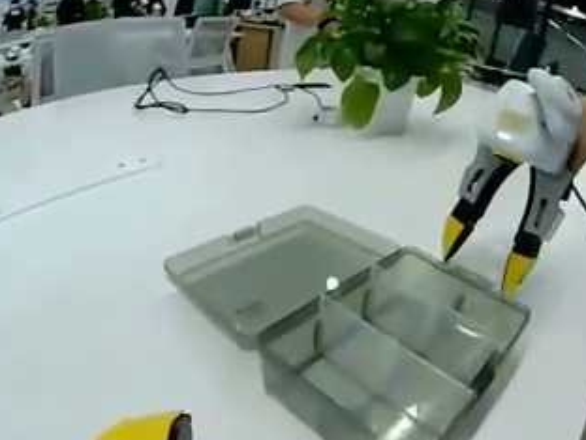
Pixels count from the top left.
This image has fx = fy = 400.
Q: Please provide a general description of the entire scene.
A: An open, compartmented container rests on a white table, with a gripper with yellow-tipped fingers beside it. A potted plant and a dark cable are further back on the table. Chairs and part of a person are visible in the background.
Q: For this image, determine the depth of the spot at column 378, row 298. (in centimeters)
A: 30.5
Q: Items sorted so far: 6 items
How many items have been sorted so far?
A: So far, 6 items have been sorted.
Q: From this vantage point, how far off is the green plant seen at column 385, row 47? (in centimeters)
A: 63.5
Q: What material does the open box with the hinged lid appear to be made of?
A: Translucent grey plastic.
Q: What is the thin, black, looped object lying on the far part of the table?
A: It appears to be a cable.
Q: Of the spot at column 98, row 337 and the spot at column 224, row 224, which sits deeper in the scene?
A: spot at column 224, row 224
